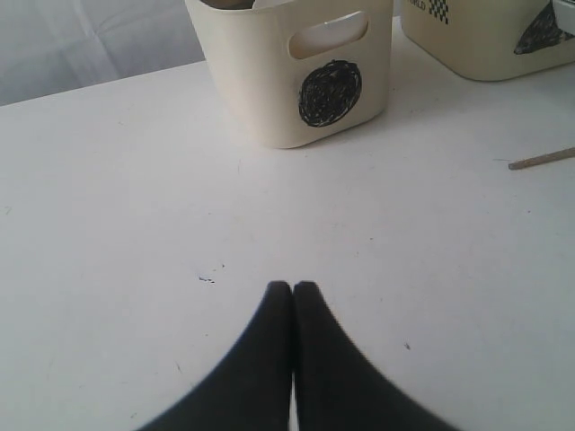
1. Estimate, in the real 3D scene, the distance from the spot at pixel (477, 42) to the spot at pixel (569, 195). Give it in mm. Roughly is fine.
199 millimetres.
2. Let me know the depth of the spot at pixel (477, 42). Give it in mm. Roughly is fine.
466 millimetres.
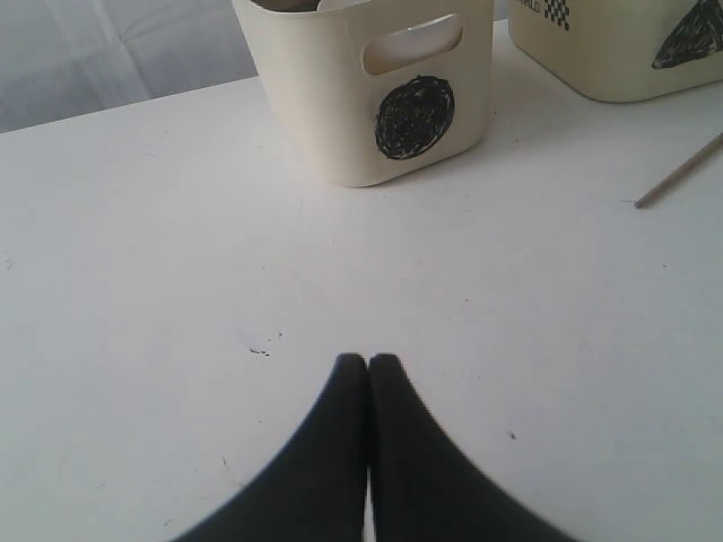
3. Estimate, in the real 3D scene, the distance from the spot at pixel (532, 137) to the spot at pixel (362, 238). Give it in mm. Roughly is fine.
184 millimetres.
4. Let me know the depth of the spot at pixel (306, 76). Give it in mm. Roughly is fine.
387 millimetres.
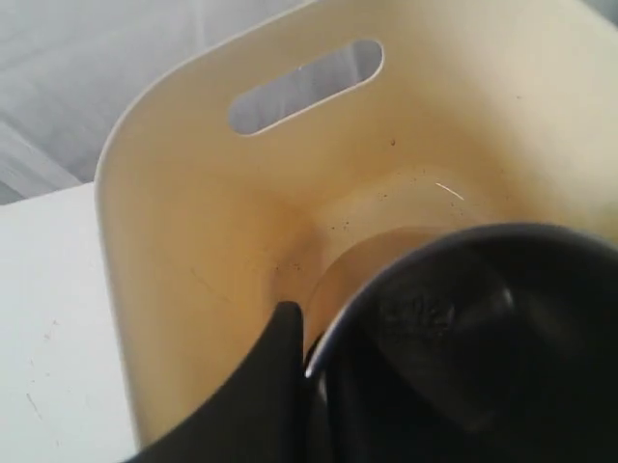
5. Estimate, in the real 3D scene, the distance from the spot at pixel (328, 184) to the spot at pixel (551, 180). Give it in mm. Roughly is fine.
119 millimetres.
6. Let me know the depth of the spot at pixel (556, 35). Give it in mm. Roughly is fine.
166 millimetres.
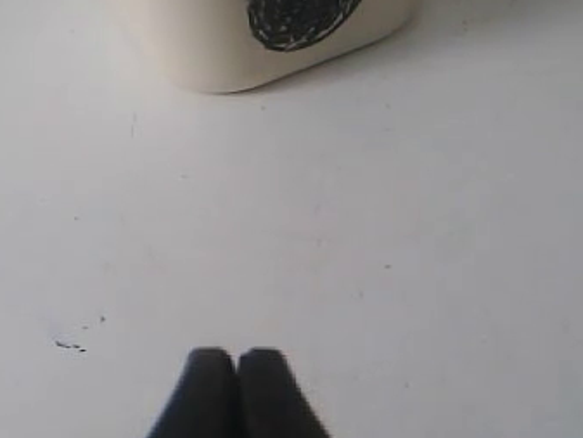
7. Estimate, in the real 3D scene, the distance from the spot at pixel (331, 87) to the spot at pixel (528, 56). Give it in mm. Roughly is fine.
104 millimetres.
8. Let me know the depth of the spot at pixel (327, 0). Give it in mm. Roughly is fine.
441 millimetres.
